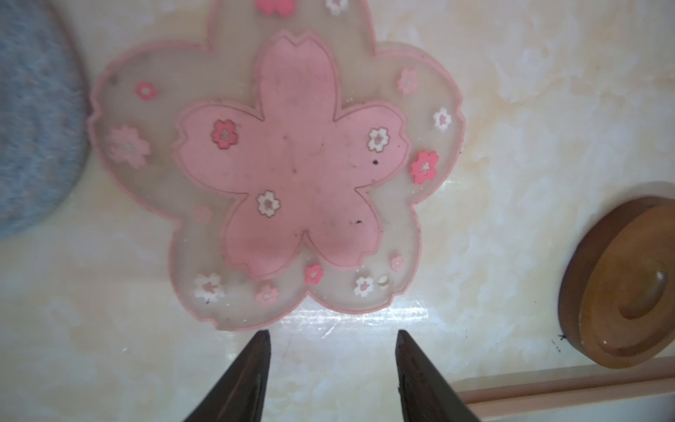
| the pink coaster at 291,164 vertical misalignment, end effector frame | up 5.6 cm |
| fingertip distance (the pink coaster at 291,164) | 7.1 cm |
